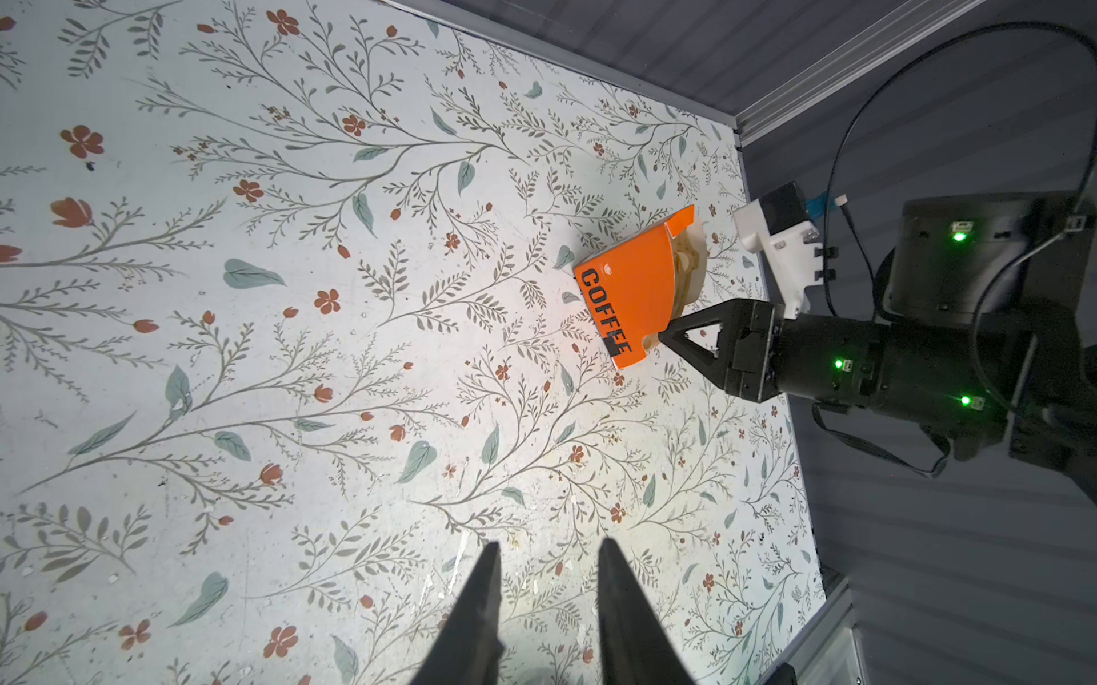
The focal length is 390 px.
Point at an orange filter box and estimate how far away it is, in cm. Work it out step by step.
Pixel: (634, 279)
Opposite edges: (594, 320), (703, 262)
Apparent size = sqrt((703 - 594)^2 + (320 - 262)^2) = 123 px
True size ≈ 11.5 cm
Distance = focal length * true size / apparent size = 390 * 11.5 / 123 = 36.5 cm
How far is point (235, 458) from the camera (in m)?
0.234
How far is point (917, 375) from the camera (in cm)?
22.6
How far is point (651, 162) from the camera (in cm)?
49.5
